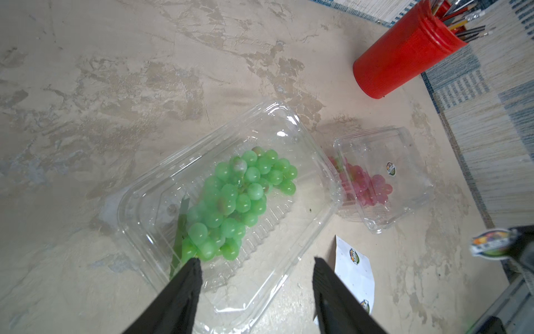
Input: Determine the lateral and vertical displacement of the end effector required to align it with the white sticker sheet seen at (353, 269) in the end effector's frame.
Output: To center the white sticker sheet seen at (353, 269) on the tool axis, the gripper moves 14.6 cm right and 17.7 cm down.
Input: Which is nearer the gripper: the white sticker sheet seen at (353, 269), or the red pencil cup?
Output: Of the two candidates, the white sticker sheet and the red pencil cup, the one nearest the TCP is the white sticker sheet.
